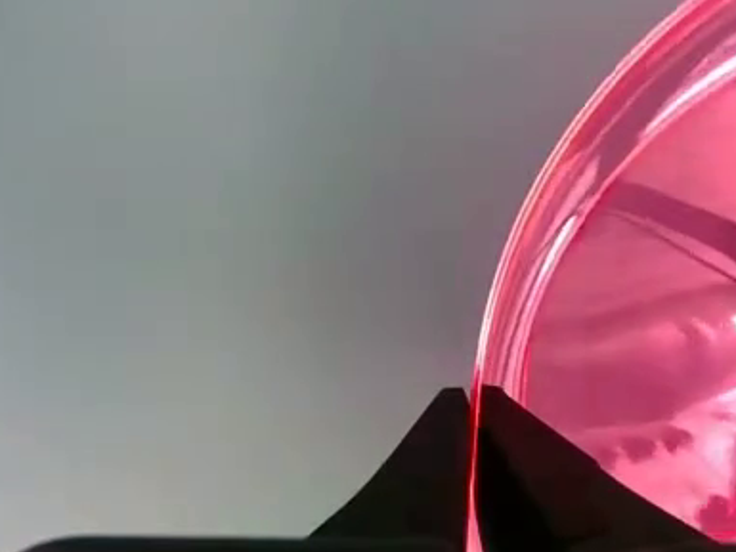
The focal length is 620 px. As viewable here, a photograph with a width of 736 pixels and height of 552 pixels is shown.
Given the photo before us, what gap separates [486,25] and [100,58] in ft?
0.18

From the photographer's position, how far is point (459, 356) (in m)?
0.12

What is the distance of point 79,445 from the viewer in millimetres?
121

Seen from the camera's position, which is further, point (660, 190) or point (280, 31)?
point (660, 190)

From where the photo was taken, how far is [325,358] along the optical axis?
0.12 meters

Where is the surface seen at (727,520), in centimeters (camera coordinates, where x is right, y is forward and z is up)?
(8.4, 13.5, -5.7)

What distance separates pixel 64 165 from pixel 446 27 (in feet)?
0.20

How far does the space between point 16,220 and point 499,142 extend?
0.253 ft

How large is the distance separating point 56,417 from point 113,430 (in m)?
0.01

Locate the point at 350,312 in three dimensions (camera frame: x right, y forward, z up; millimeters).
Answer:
(-3, 111, -7)

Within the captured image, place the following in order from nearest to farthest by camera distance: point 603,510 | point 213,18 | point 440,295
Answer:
point 603,510, point 213,18, point 440,295

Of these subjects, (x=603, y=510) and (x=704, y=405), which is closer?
(x=603, y=510)

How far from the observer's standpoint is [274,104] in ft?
0.31

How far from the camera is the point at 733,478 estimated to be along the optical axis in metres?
0.13

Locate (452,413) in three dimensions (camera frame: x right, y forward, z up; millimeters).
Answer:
(13, 90, -20)

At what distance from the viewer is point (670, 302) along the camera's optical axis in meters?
0.12

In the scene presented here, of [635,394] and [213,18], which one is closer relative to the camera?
[213,18]

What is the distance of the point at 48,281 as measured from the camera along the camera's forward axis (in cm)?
10.5

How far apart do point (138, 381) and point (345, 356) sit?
3.8cm

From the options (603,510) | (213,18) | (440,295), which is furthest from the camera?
(440,295)

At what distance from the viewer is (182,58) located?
9.1cm

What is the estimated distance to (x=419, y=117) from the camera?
0.316ft

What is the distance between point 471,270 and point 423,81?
33 mm
